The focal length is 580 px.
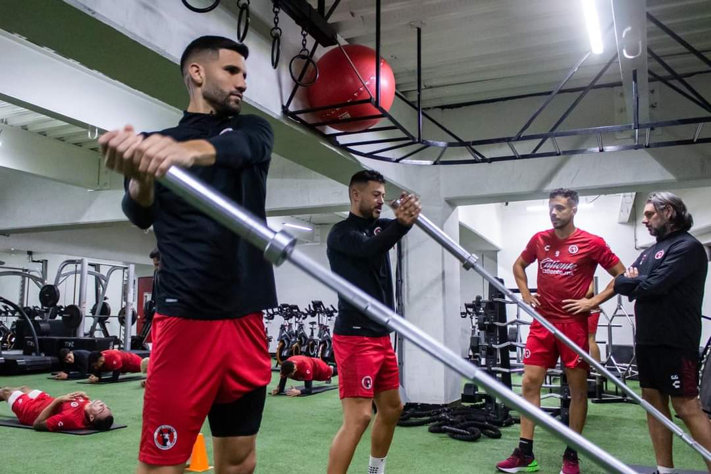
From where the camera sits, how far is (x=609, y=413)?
5.53 meters

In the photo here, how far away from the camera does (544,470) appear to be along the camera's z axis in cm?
335

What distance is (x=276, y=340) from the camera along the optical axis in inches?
546

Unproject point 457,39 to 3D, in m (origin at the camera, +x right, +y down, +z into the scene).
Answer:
(0.77, -1.49, 4.34)

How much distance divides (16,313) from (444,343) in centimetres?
1093

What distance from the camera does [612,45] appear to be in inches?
176

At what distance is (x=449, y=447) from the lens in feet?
12.8

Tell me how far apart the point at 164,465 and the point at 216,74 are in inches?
39.2

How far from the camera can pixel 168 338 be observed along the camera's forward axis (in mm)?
1414

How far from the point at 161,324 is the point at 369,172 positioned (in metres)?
1.50

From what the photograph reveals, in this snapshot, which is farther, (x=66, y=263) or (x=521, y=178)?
(x=66, y=263)

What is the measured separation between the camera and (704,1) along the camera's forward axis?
3.87 metres

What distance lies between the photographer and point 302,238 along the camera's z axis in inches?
520

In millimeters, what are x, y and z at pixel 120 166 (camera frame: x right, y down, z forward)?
(-413, -123, 1015)

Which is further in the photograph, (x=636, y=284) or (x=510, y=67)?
(x=510, y=67)

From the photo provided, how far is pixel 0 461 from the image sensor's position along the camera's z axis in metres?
3.45

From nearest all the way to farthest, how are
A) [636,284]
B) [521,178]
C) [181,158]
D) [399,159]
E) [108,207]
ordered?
1. [181,158]
2. [636,284]
3. [399,159]
4. [521,178]
5. [108,207]

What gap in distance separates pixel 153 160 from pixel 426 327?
5.01 metres

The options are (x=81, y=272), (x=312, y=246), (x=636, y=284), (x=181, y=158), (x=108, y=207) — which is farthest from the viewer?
(x=312, y=246)

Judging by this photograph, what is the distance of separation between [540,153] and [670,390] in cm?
263

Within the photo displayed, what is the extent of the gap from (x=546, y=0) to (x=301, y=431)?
352cm

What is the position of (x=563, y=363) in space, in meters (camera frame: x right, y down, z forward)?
(1.19, 0.72, 3.30)

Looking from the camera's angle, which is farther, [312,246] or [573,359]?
[312,246]
